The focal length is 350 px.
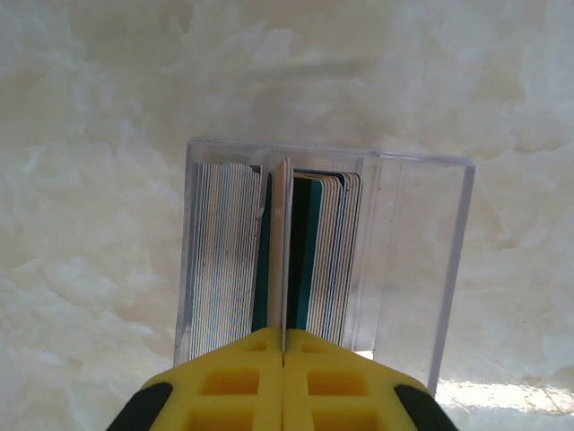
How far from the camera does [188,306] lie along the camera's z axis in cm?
13.4

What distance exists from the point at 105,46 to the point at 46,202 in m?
0.10

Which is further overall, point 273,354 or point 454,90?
point 454,90

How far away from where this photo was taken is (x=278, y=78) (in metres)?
0.17

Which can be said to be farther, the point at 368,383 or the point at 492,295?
the point at 492,295

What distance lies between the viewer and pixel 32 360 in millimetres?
220

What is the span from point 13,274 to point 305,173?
7.97 inches

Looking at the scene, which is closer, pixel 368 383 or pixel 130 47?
pixel 368 383

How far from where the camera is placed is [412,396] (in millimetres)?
60

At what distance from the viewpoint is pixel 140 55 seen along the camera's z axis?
0.606ft

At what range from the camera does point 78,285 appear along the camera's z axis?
0.681 ft

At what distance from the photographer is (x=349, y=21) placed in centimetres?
16.5

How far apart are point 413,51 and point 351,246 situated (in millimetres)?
105

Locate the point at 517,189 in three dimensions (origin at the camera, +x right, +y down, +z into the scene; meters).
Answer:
(0.109, -0.013, 0.160)

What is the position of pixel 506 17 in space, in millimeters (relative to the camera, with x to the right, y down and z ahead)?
(99, -88, 153)

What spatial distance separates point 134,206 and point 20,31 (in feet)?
0.39

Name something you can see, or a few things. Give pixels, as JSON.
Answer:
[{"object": "clear plastic stand", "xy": [408, 243]}]

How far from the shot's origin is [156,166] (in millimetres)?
190
